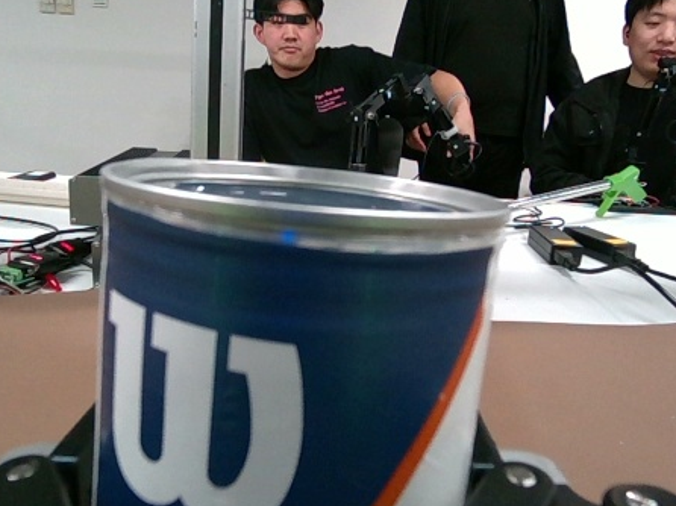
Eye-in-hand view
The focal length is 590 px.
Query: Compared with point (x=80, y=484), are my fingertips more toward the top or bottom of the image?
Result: top
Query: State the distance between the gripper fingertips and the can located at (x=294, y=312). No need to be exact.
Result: 0.10 m
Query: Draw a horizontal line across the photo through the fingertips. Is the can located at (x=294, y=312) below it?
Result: no
